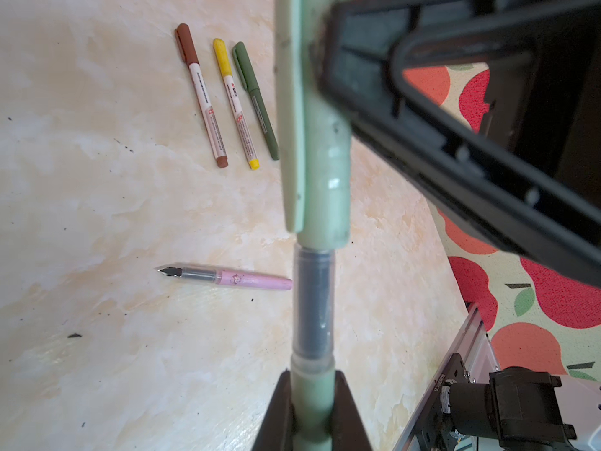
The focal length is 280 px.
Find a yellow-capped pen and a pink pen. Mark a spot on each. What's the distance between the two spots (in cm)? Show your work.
Yellow-capped pen: at (222, 58), depth: about 30.7 cm
Pink pen: at (220, 276), depth: about 22.9 cm
Offset across the image: about 21.0 cm
Depth offset = 30.7 - 22.9 = 7.8 cm
Total distance = sqrt(offset across the image^2 + depth offset^2) = sqrt(21.0^2 + 7.8^2) = 22.4 cm
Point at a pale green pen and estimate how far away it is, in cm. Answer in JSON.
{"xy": [300, 21], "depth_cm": 5.3}
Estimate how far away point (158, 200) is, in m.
0.222
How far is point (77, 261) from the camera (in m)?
0.176
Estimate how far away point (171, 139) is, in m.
0.245
